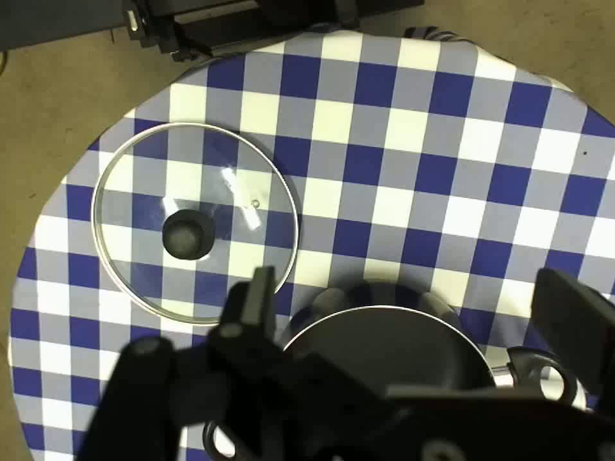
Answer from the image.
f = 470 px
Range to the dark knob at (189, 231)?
Approx. 19.9 in.
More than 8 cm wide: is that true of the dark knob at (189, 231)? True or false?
False.
